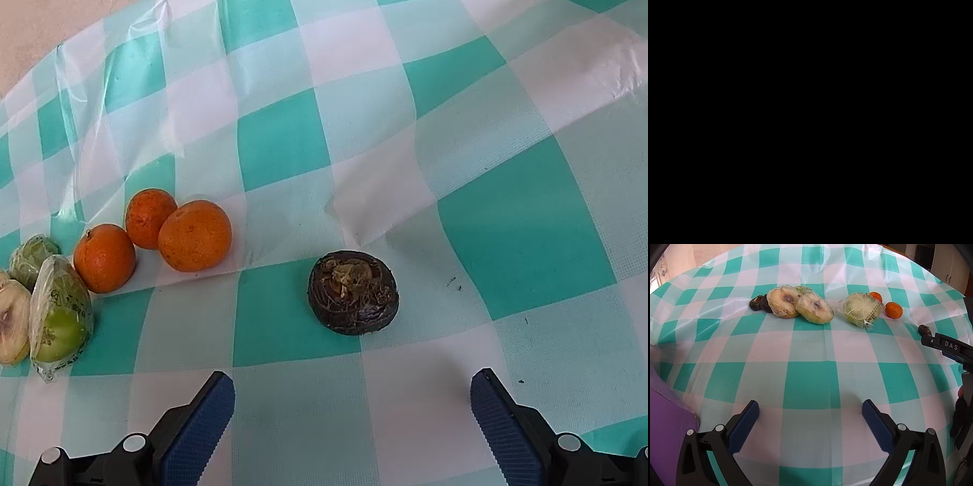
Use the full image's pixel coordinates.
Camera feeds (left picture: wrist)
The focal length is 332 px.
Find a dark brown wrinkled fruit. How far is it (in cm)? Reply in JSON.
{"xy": [354, 293], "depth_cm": 13.0}
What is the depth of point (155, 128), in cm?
20.0
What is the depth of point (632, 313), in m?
0.077
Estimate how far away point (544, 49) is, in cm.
9.7
